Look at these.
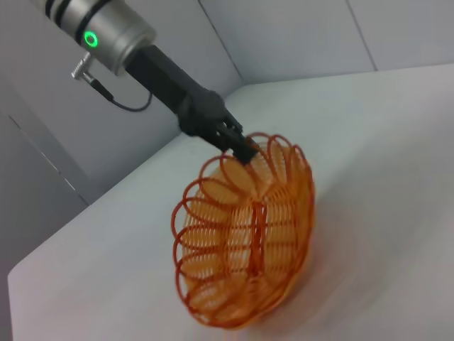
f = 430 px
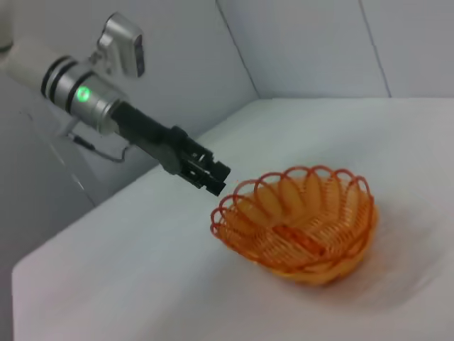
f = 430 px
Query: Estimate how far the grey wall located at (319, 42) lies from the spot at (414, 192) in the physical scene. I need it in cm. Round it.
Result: 36 cm
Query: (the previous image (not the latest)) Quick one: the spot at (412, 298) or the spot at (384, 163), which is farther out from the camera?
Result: The spot at (384, 163)
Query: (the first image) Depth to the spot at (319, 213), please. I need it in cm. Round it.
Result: 42 cm
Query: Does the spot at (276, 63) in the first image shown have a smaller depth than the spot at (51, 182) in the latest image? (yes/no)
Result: Yes
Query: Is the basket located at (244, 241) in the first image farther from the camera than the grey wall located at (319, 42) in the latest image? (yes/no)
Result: No
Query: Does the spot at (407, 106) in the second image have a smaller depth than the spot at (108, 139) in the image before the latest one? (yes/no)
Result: Yes
